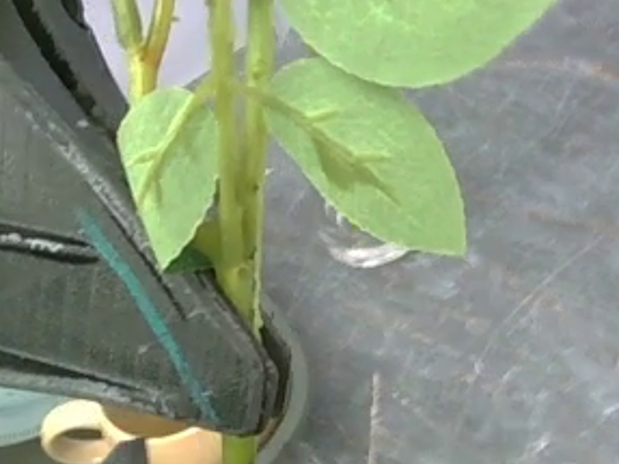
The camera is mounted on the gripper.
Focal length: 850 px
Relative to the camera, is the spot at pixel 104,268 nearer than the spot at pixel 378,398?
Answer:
Yes
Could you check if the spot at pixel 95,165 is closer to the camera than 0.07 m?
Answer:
No
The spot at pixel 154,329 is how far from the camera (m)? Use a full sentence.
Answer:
From where the picture was taken, the spot at pixel 154,329 is about 0.130 m away.
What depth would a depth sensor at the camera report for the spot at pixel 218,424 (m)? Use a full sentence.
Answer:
The spot at pixel 218,424 lies at roughly 0.130 m from the camera.
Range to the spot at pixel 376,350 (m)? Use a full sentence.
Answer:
Along the camera's viewing axis, the spot at pixel 376,350 is 0.504 m out.
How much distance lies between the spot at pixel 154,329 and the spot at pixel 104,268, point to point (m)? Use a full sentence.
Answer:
A string stretched from the spot at pixel 154,329 to the spot at pixel 104,268 would measure 0.013 m.
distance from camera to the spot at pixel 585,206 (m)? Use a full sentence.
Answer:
The estimated depth of the spot at pixel 585,206 from the camera is 0.535 m.
